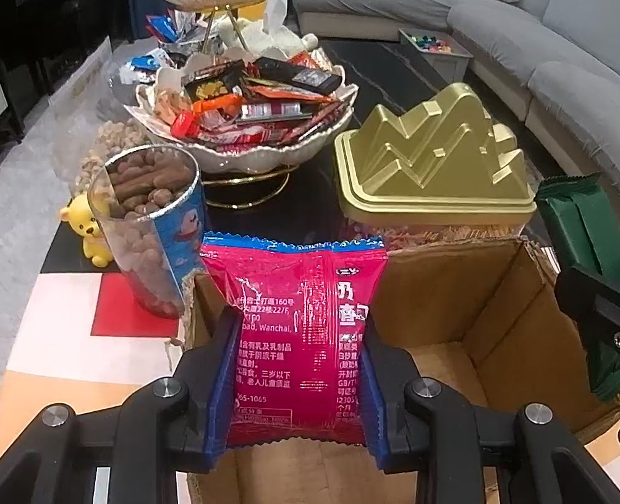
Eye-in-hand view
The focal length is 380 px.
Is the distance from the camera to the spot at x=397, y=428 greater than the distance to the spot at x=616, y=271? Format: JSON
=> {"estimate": false}
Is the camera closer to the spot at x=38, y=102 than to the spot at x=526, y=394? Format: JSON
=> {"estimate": false}
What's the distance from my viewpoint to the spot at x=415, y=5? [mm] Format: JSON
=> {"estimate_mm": 1473}
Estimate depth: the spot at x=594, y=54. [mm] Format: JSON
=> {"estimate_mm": 1187}
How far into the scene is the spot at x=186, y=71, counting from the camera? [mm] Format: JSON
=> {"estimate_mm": 490}
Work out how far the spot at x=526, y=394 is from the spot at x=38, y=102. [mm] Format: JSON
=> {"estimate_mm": 2217}
